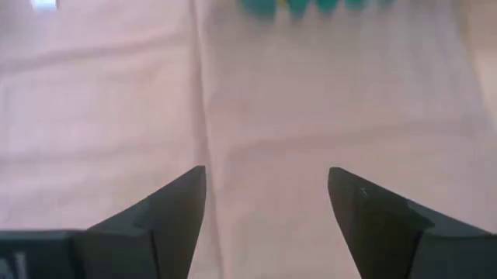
the tan cloth at (156,86) depth along approach from the gripper tips (centimeters) = 14.7
hand-cam up/down offset from the gripper's centerline to the tan cloth at (156,86) (centimeters; use signs: + is up) = 1.8
the tan cloth at (156,86) offset left or right of the fingertips (centimeters; use signs: + is right) = -9.8
